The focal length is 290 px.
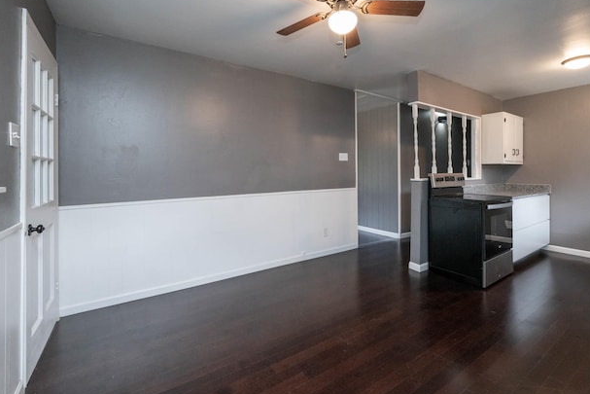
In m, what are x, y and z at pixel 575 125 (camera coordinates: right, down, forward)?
(3.93, -1.00, 3.98)

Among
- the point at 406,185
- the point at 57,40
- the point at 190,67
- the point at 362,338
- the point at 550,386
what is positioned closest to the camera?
the point at 550,386

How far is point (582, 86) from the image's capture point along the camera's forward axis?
3.91 metres

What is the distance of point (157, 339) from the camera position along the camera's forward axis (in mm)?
2126

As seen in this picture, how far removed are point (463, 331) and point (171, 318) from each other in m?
2.31

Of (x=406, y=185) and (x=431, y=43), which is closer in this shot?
(x=431, y=43)

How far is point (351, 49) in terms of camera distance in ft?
9.44

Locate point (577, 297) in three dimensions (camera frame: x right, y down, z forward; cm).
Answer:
(267, 95, 266)

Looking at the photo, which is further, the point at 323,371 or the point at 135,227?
the point at 135,227

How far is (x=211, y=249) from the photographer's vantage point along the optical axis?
10.5 feet

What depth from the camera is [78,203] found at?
99.6 inches

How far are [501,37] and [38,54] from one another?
11.8 feet

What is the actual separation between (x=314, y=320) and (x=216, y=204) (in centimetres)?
164

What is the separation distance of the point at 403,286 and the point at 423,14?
2.48 meters

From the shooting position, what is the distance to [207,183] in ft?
10.4

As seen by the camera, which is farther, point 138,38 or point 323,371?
point 138,38

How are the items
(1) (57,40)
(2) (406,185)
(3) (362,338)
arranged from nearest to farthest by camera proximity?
(3) (362,338) < (1) (57,40) < (2) (406,185)

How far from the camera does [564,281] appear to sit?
3055 millimetres

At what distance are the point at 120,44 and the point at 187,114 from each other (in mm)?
793

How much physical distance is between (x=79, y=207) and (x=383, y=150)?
470cm

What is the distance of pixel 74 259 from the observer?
2.52m

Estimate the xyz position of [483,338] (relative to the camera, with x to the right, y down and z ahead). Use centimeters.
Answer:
(136, 101, 204)

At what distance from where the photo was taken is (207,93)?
314 centimetres
